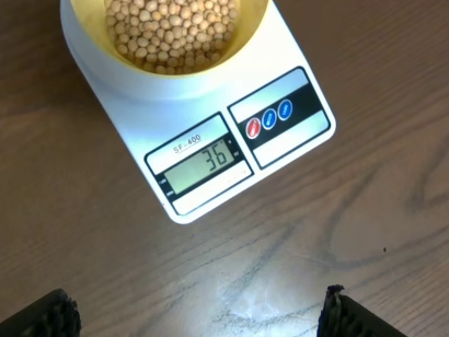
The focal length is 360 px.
**Give me the in-plane correction for aiming the gripper at the pale-yellow bowl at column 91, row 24. Answer in inches. A rough figure will do. Write numbers in words.**
three inches left and three inches up

**Along the approach direction, how far must the gripper still advance to reach the scale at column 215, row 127? Answer in inches. A rough figure will do. Write numbers in words.**
eight inches

**Which way should I jog the tool to line it up with the scale, left or right?**
right

**find the forward offset of the pale-yellow bowl from the fingertips along the tool axis
Answer in inches. A rough figure will do. Write numbers in words.**
six inches

